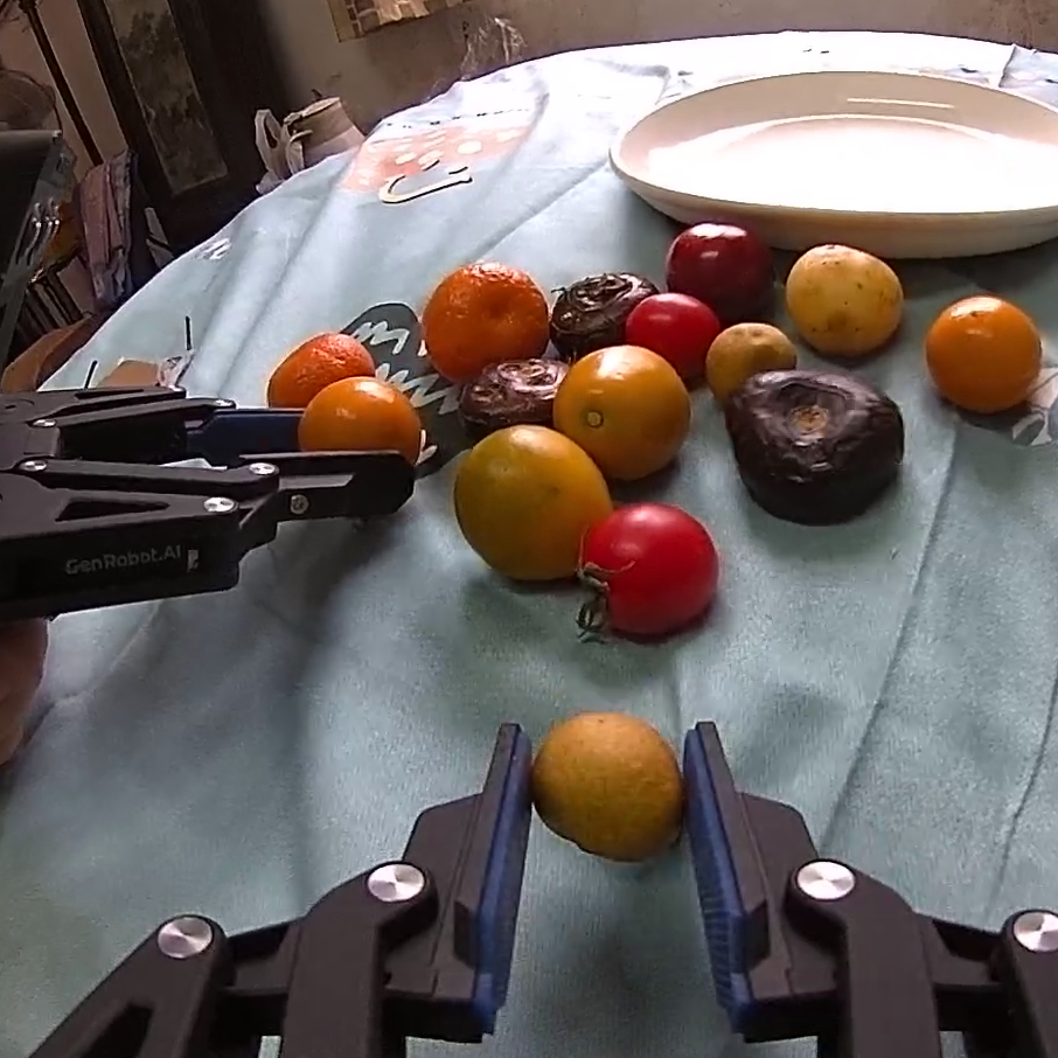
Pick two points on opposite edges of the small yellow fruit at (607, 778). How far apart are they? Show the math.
Actual span ≈ 2.6 cm
Edges: (607, 712), (607, 861)
Span in the image = 861 − 712 = 149 px
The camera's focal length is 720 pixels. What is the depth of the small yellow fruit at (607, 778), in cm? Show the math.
Depth = focal length × actual span ÷ span in the image = 720 × 2.6 ÷ 149 = 12.6 cm
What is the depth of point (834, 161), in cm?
32.9
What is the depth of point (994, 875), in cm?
11.1
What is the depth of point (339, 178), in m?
0.460
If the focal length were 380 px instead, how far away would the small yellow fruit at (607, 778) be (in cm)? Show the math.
Depth = focal length × actual span ÷ span in the image = 380 × 2.6 ÷ 149 = 6.6 cm
